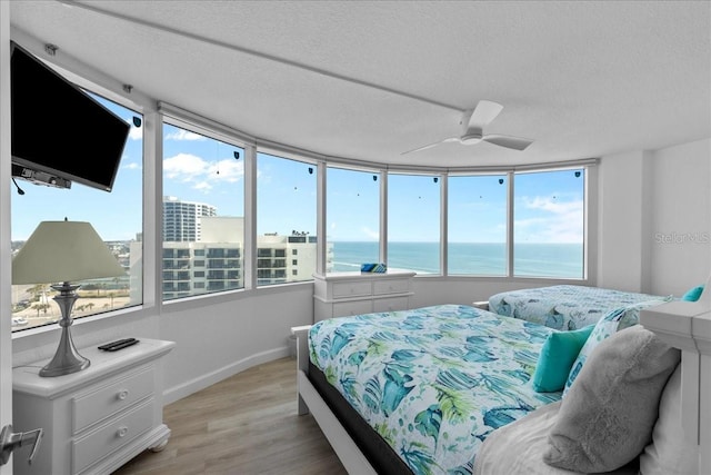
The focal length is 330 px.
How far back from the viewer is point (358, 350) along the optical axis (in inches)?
72.9

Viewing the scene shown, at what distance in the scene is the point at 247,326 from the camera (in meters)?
3.40

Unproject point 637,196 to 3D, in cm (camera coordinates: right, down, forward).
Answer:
(336, -49, 395)

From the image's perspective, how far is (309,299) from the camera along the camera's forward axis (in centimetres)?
407

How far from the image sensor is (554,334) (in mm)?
1356

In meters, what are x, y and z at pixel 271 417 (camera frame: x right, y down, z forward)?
(-0.61, 1.31, 2.41)

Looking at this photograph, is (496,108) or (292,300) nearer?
(496,108)

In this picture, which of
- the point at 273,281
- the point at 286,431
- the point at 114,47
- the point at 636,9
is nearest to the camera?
the point at 636,9

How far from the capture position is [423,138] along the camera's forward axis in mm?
3490

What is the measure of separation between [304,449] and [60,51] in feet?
9.14

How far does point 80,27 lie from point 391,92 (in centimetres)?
180

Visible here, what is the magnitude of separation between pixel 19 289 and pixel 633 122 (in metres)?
4.74

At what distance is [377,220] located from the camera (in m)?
4.79

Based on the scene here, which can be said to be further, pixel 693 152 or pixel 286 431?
pixel 693 152

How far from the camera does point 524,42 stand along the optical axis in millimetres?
1775

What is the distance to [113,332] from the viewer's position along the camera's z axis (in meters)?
2.24

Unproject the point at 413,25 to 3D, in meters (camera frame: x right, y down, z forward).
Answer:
(0.29, -1.06, 1.64)

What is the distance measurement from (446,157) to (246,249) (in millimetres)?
2711

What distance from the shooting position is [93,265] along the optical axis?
1641 millimetres

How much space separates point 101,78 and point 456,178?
427 cm

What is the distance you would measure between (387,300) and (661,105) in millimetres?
3154

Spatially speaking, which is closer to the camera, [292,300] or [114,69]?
[114,69]

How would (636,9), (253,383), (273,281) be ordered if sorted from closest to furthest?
(636,9), (253,383), (273,281)
